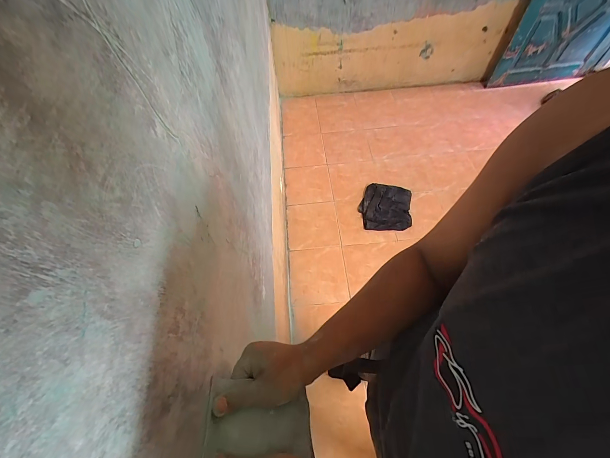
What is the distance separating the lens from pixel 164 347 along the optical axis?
221mm

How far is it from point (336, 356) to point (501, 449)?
0.197 m

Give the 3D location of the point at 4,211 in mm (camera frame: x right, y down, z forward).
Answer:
(-120, -7, 114)

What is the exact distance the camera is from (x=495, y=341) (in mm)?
196

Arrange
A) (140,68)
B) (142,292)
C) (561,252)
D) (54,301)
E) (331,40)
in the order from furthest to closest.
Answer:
(331,40), (140,68), (142,292), (561,252), (54,301)

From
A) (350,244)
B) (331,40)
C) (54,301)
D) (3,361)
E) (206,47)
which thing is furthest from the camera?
(331,40)

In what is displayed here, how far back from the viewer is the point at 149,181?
22.2 cm

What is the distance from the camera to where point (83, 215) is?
15.3 centimetres

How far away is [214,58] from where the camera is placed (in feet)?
1.516

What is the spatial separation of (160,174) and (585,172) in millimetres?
300

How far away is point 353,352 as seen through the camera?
37.0cm

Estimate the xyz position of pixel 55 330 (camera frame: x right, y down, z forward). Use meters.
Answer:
(-0.115, 0.046, 0.130)

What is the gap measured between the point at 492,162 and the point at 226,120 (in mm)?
416

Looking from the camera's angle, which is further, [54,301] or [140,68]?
[140,68]

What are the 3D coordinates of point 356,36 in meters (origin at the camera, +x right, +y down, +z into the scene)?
(0.341, -1.274, 1.884)

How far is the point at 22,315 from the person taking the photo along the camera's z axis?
116mm

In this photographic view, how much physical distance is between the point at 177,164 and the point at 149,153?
4.8 cm

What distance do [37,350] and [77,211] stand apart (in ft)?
0.222

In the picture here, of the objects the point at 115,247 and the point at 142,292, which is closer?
the point at 115,247

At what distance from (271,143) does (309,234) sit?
547 mm

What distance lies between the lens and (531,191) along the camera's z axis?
19.6cm

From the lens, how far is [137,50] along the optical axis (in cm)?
22.4

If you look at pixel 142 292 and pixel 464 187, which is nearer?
pixel 142 292
